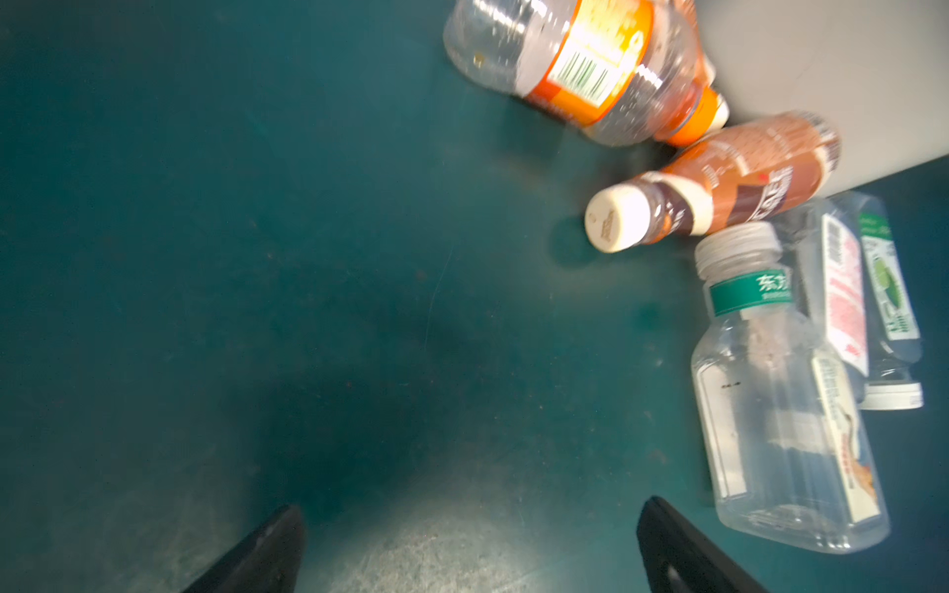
[request] Which one's closer to the fingers, the white cap at column 618, row 219 or the orange label at column 584, row 83?
(A) the white cap
(B) the orange label
[reply] (A) the white cap
[request] how far from the bottle at column 796, row 485 are the gripper tips right now
(A) 33.4cm
(B) 17.6cm
(C) 63.4cm
(D) 9.3cm
[reply] (B) 17.6cm
